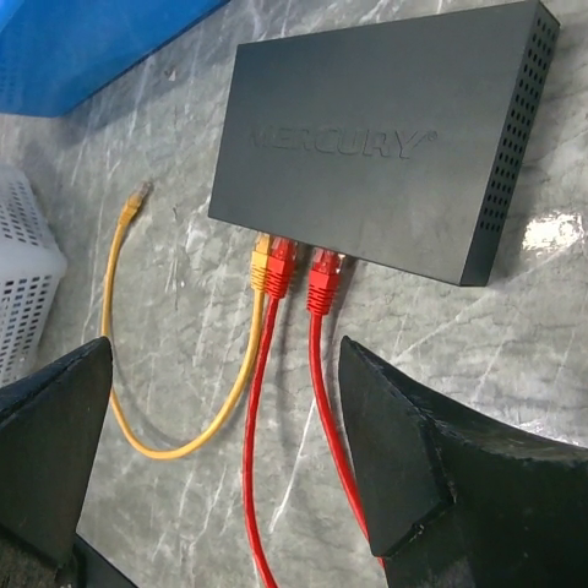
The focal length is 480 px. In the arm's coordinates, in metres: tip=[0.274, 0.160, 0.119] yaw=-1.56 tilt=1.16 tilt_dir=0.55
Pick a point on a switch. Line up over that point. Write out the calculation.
Switch: at (379, 135)
Where the gripper would land: (413, 337)
Error right in the picture ≈ 0.001 m
Error up in the picture ≈ 0.086 m
Picture right, in the arm's axes = (cos(yaw), sin(yaw)) = (cos(-1.56), sin(-1.56)) = (0.011, -1.000)
Picture up, in the arm's axes = (-sin(yaw), cos(yaw)) = (1.000, 0.011)
Move = error right × picture right + error up × picture up = 0.001 × (0.011, -1.000) + 0.086 × (1.000, 0.011) = (0.086, 0.000) m
Target = tip + move = (0.274, 0.160) + (0.086, 0.000) = (0.360, 0.160) m
Distance to move = √(0.086² + 0.000²) = 0.086 m
Lined up before moving (within 0.02 m)? 0.086 ≥ 0.02, so no
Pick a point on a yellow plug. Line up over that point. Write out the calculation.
Yellow plug: at (260, 268)
Where the gripper would land: (413, 337)
Error right in the picture ≈ -0.083 m
Error up in the picture ≈ 0.035 m
Picture right, in the arm's axes = (cos(yaw), sin(yaw)) = (cos(-1.56), sin(-1.56)) = (0.011, -1.000)
Picture up, in the arm's axes = (-sin(yaw), cos(yaw)) = (1.000, 0.011)
Move = error right × picture right + error up × picture up = -0.083 × (0.011, -1.000) + 0.035 × (1.000, 0.011) = (0.034, 0.083) m
Target = tip + move = (0.274, 0.160) + (0.034, 0.083) = (0.308, 0.243) m
Distance to move = √(0.034² + 0.083²) = 0.090 m
Lined up before moving (within 0.02 m)? 0.090 ≥ 0.02, so no
